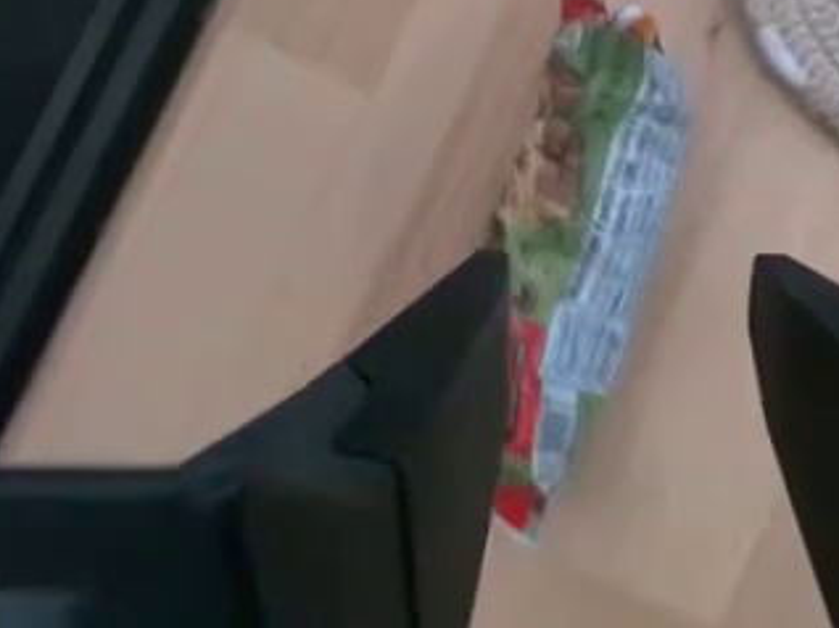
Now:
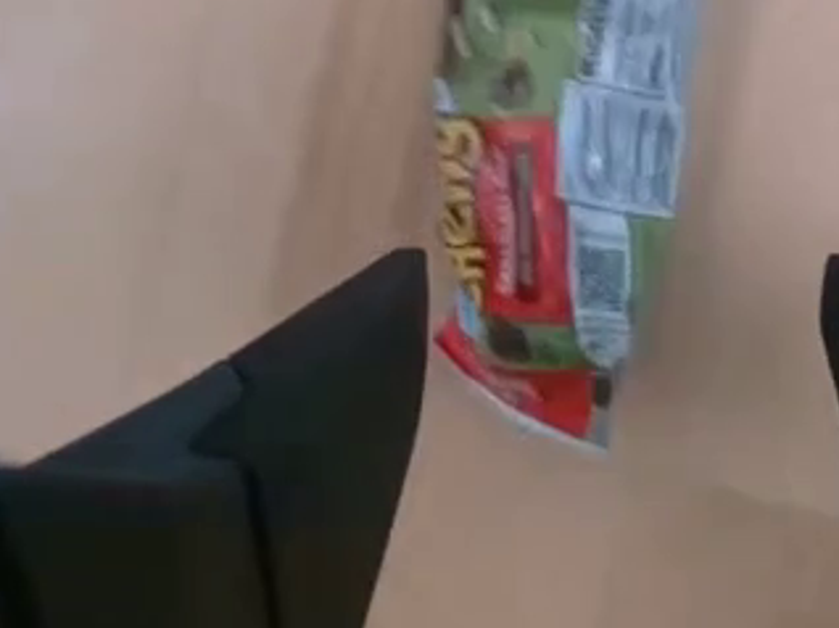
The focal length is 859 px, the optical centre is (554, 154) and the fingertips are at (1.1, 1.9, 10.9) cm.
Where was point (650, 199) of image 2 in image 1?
[594, 383]
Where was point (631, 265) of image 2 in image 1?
[574, 425]
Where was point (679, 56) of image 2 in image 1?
[632, 297]
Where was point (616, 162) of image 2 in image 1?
[577, 357]
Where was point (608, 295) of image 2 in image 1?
[556, 444]
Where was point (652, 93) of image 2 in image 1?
[610, 317]
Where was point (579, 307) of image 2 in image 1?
[537, 448]
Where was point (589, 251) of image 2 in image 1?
[551, 413]
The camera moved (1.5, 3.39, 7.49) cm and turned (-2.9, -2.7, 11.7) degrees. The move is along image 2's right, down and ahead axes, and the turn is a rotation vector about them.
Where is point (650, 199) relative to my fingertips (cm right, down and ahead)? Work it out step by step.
Same point in image 1: (594, 383)
Lens distortion: small
Without the rotation = (594, 383) rotated by (2.9, 2.7, -11.7) degrees = (675, 321)
Parallax in y = 321 - 199 = 122 px
Pixels from centre = 321 - 154 = 167 px
Depth = (focal length * move down - pixels from centre * move ahead) / parallax = (859 * 3.39 - 167 * 7.49) / 122 = (2912.01 - 1250.83) / 122 = 1661.18 / 122 = 13.6 cm
Right of the camera = (x - centre x) * depth / focal length = (650 - 554) * 13.6 / 859 = 1.5 cm
Down from the camera = (y - centre y) * depth / focal length = (199 - 154) * 13.6 / 859 = 0.7 cm
From the fingertips = (right, down, depth) - fingertips = (1.5, 0.7, 13.6) - (1.1, 1.9, 10.9) = (0.4, -1.2, 2.7) cm
Between the fingers? no
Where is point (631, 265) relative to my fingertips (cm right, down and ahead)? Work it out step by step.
Same point in image 1: (574, 425)
Lens distortion: small
Without the rotation = (574, 425) rotated by (2.9, 2.7, -11.7) degrees = (663, 365)
Parallax in y = 365 - 265 = 100 px
Pixels from centre = 365 - 154 = 211 px
Depth = (focal length * move down - pixels from centre * move ahead) / parallax = (859 * 3.39 - 211 * 7.49) / 100 = (2912.01 - 1580.39) / 100 = 1331.62 / 100 = 13.3 cm
Right of the camera = (x - centre x) * depth / focal length = (631 - 554) * 13.3 / 859 = 1.2 cm
Down from the camera = (y - centre y) * depth / focal length = (265 - 154) * 13.3 / 859 = 1.7 cm
From the fingertips = (right, down, depth) - fingertips = (1.2, 1.7, 13.3) - (1.1, 1.9, 10.9) = (0.1, -0.2, 2.4) cm
Between the fingers? no
